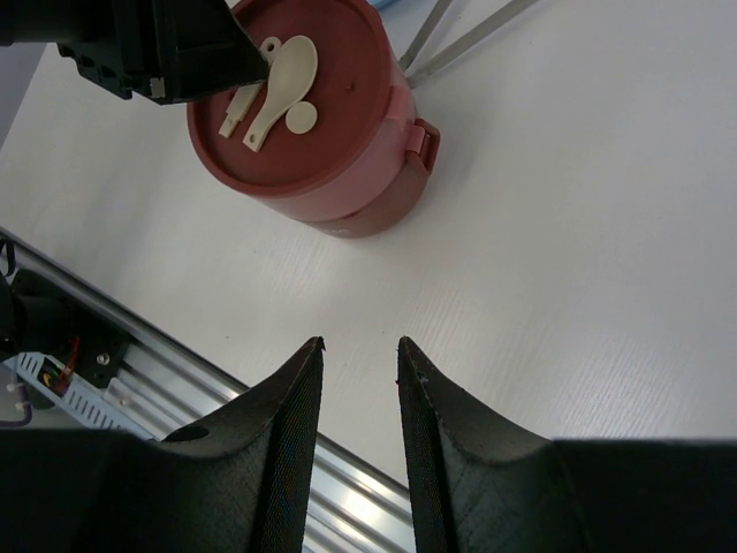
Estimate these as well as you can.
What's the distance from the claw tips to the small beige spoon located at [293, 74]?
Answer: Approx. 0.204 m
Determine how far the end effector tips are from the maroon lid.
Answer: Approx. 0.188 m
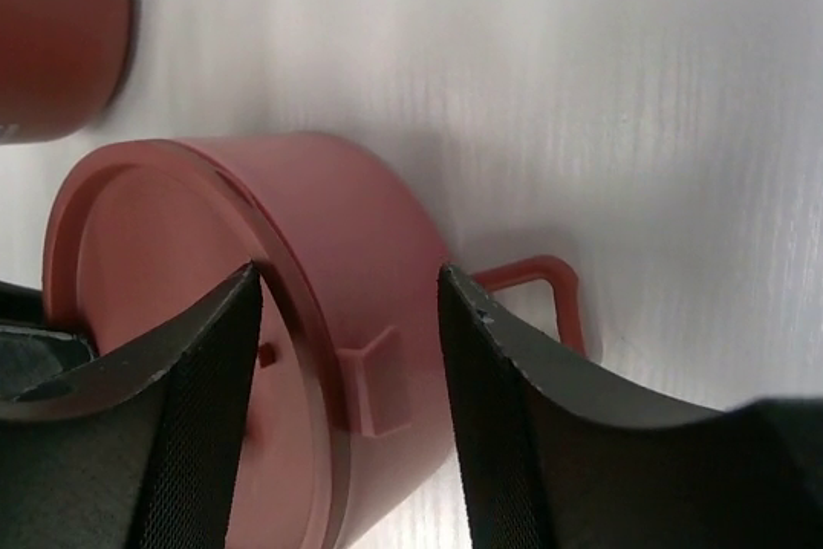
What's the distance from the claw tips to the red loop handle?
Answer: Approx. 0.060 m
